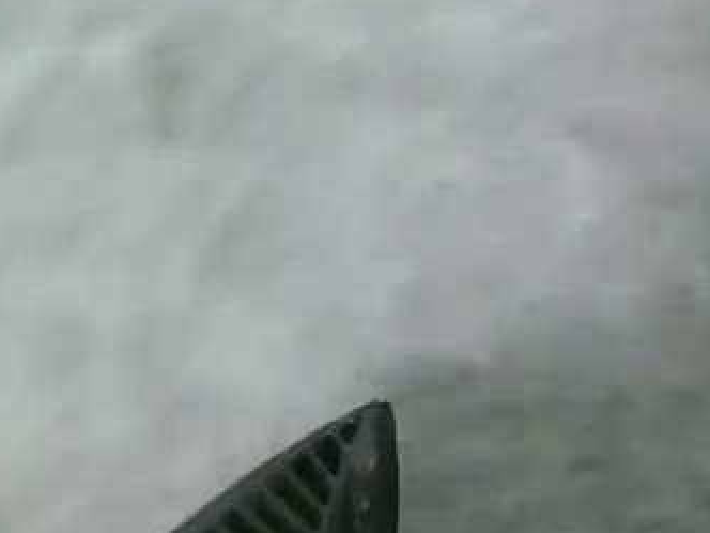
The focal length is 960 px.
the spot at <52, 140> z distance from camera ... 5.9 inches.
depth of the spot at <644, 373> ... 5.7 inches.
camera-to-spot at <458, 198> distance ... 5.8 inches.
